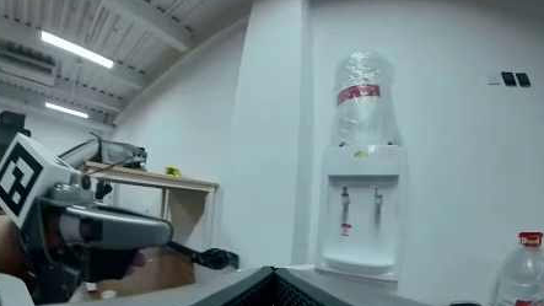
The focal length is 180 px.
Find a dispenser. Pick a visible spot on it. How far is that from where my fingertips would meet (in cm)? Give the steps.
Where the fingertips would meet: at (266, 264), depth ~ 10.7 cm
Dispenser: at (364, 202), depth ~ 62.0 cm
Ahead = object depth - fingertip depth = 62.0 - 10.7 = 51.3 cm
Right of the fingertips ~ 31.6 cm
Down from the fingertips ~ 3.6 cm
Straight-line distance = sqrt(ahead**2 + right**2 + down**2) = sqrt(51.3**2 + 31.6**2 + 3.6**2) = 60.4 cm
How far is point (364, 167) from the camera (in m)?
0.61
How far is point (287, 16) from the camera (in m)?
1.20
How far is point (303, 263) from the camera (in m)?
1.04
